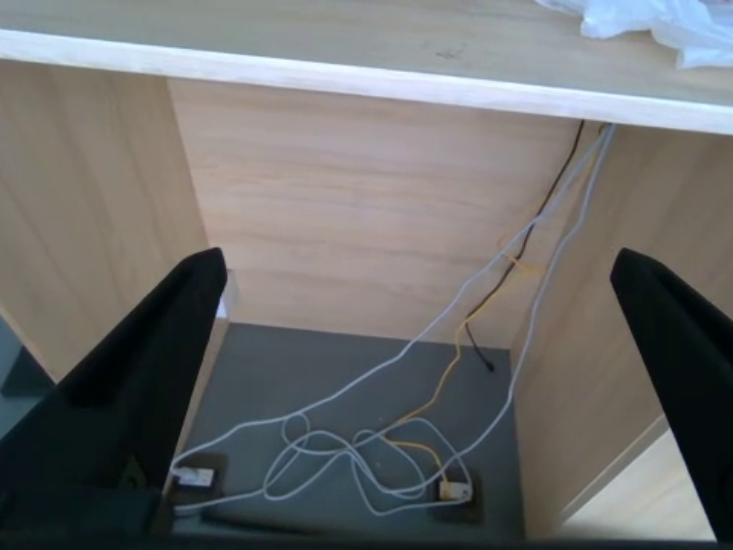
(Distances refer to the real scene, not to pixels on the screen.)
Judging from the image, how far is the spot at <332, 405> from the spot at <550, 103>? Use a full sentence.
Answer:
The distance from the spot at <332, 405> to the spot at <550, 103> is 1069 millimeters.
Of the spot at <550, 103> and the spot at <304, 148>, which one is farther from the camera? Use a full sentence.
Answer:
Comparing the spot at <550, 103> and the spot at <304, 148>, the more distant object is the spot at <304, 148>.
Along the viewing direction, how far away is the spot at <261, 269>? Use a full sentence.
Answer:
The spot at <261, 269> appears at a camera distance of 1243 millimeters.
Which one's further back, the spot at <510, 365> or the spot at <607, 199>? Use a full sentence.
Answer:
From the camera's viewpoint, the farther of the spot at <510, 365> and the spot at <607, 199> is the spot at <510, 365>.
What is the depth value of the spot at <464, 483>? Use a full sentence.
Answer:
From the viewpoint of this photo, the spot at <464, 483> is 1139 millimeters away.
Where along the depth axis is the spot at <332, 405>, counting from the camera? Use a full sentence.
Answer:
The spot at <332, 405> appears at a camera distance of 1252 millimeters.
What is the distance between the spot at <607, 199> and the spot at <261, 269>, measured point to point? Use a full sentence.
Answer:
As the crow flies, the spot at <607, 199> to the spot at <261, 269> is 773 millimeters.
